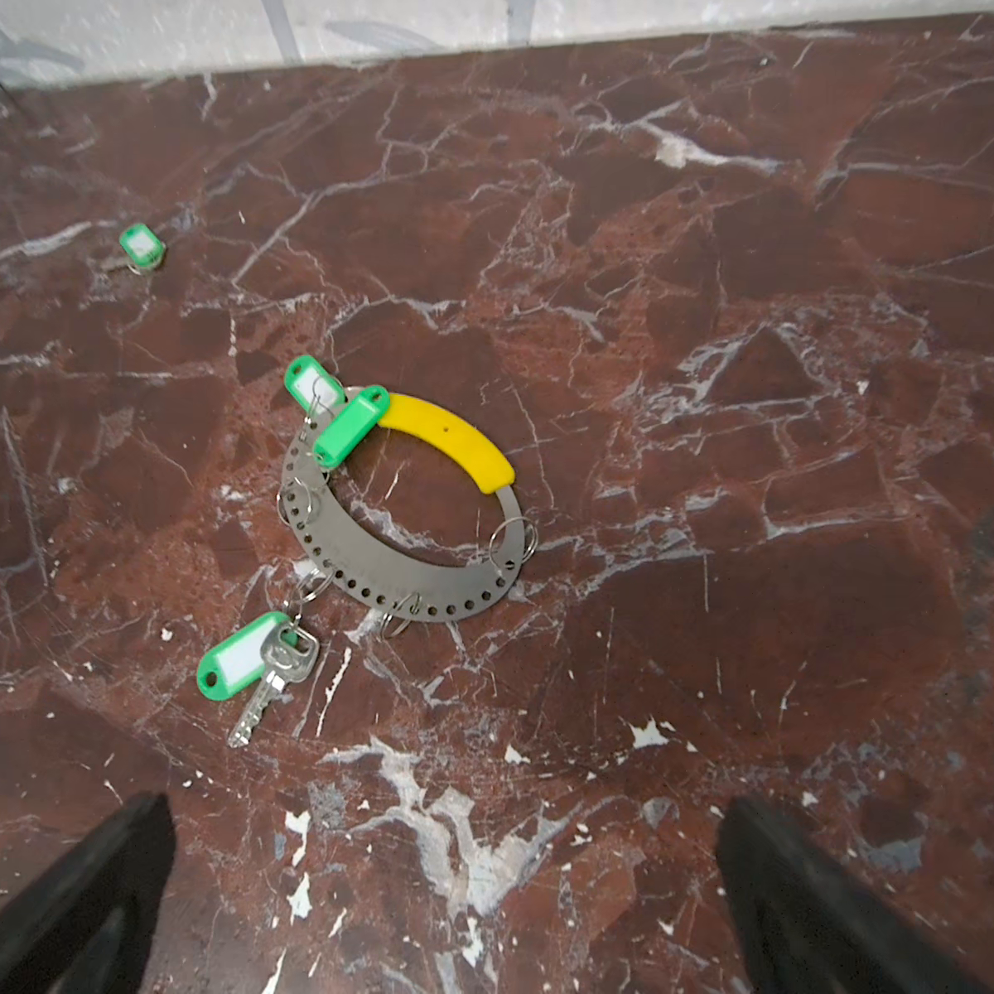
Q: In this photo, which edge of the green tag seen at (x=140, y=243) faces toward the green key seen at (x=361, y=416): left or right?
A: Right
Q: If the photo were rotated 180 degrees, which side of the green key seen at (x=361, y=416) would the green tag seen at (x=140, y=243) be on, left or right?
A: Right
